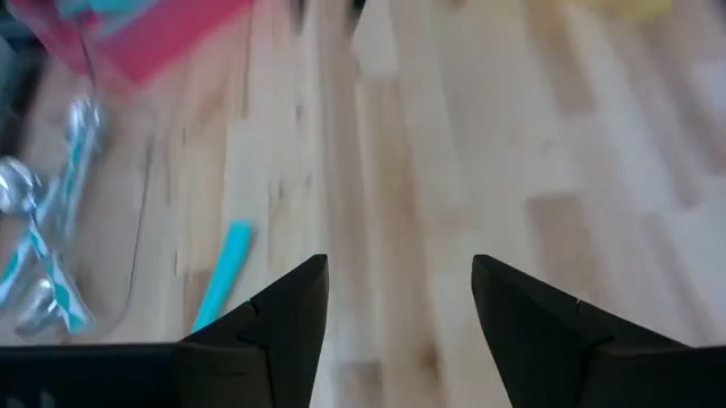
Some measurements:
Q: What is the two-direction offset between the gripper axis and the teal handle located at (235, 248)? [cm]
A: You'd move 11.9 centimetres to the left and 7.9 centimetres down.
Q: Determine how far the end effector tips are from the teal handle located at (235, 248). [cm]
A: About 22.6 centimetres straight-line.
